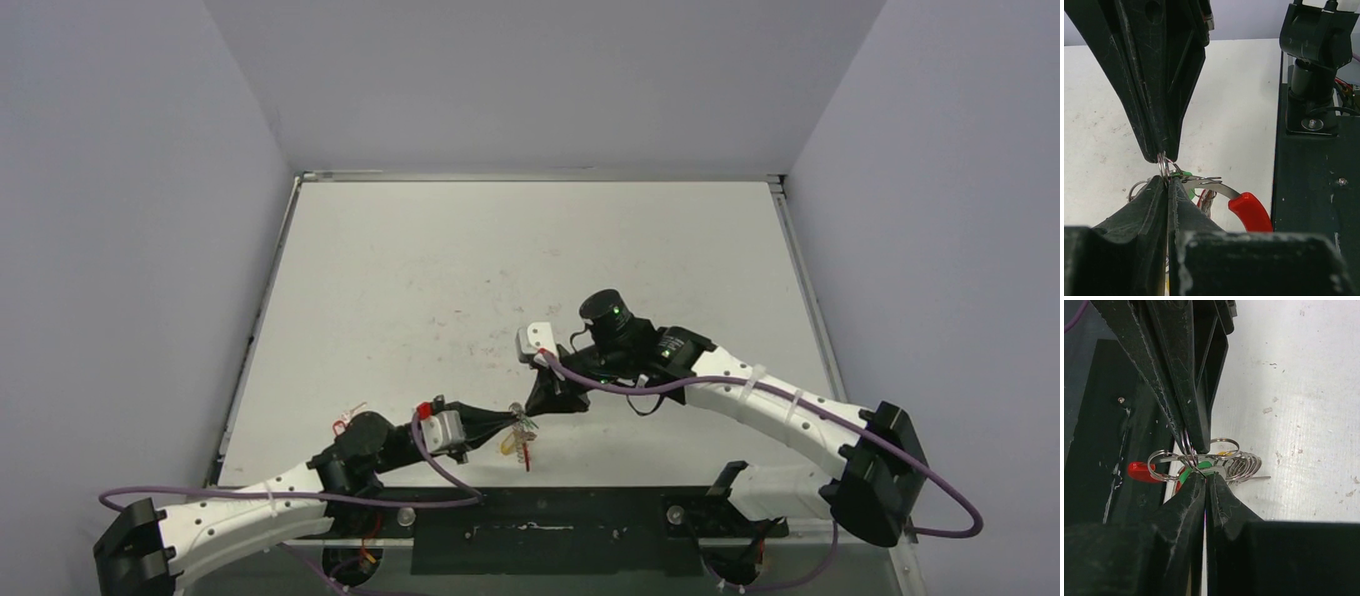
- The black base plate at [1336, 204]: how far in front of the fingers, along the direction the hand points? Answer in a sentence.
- The along-axis distance from the fingertips to the black base plate at [1336, 204] works out to 6.7 cm.
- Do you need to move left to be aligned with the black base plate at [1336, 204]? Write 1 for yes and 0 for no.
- 0
